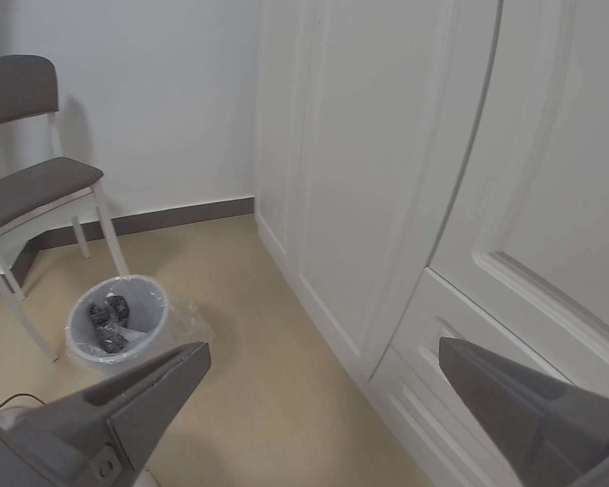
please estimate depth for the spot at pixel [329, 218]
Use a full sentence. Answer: Seen from the camera, the spot at pixel [329, 218] lies at a depth of 531 mm.
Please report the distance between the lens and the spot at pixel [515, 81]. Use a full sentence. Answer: The spot at pixel [515, 81] appears at a camera distance of 159 mm.
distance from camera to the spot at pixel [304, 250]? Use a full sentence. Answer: The estimated depth of the spot at pixel [304, 250] from the camera is 686 mm.
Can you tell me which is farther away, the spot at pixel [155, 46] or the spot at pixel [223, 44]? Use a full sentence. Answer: Comparing how far the spot at pixel [155, 46] and the spot at pixel [223, 44] are from the camera, the farther is the spot at pixel [223, 44].
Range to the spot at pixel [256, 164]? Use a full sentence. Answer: Measured from the camera, the spot at pixel [256, 164] is 930 mm away.
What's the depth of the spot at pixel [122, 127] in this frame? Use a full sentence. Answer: The camera depth at the spot at pixel [122, 127] is 806 mm.
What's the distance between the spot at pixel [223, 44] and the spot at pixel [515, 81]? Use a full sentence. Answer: The spot at pixel [223, 44] and the spot at pixel [515, 81] are 1046 mm apart.
